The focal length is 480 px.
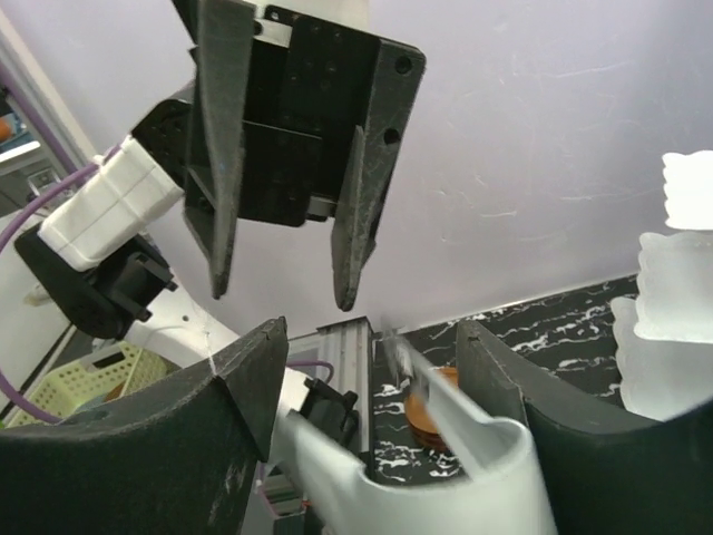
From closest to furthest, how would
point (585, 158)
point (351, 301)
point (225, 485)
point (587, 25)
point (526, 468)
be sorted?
point (526, 468) → point (225, 485) → point (351, 301) → point (587, 25) → point (585, 158)

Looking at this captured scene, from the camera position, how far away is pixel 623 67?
0.631 meters

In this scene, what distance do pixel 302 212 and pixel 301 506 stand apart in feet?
1.607

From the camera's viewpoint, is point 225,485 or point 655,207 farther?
point 655,207

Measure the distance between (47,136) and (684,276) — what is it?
32.98 inches

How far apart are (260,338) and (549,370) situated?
24.25 inches

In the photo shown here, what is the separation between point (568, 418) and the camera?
69 millimetres

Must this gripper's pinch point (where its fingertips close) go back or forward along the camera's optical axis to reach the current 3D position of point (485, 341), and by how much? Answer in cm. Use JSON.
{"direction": "back", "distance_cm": 3.3}

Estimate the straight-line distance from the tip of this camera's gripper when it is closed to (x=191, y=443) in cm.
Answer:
7.7

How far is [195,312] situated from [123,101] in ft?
1.174

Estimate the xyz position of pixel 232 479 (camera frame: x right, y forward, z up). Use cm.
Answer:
(-2.5, 9.9, -4.3)

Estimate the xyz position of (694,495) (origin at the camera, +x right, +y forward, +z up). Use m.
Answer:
(0.027, 0.037, -0.018)

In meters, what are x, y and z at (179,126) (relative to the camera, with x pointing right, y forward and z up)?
(-0.116, 0.328, 0.093)

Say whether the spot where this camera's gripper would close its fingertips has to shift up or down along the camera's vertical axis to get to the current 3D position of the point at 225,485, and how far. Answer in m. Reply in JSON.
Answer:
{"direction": "down", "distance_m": 0.023}

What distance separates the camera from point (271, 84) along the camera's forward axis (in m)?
0.220

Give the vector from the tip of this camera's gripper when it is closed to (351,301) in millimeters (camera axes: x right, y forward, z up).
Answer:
(-5, 46, 5)

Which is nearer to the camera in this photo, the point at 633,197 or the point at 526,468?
the point at 526,468

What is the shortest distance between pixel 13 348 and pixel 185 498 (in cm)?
278.3

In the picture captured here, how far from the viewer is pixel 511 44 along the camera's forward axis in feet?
2.042

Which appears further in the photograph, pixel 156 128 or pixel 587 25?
pixel 587 25

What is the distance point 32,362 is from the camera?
2.419 meters

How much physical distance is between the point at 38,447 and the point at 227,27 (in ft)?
0.609

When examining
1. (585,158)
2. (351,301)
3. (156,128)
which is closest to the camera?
(351,301)

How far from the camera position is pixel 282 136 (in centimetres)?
23.0

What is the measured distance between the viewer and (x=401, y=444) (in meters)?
0.638

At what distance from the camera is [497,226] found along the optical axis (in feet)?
2.520

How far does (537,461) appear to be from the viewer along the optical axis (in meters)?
0.066
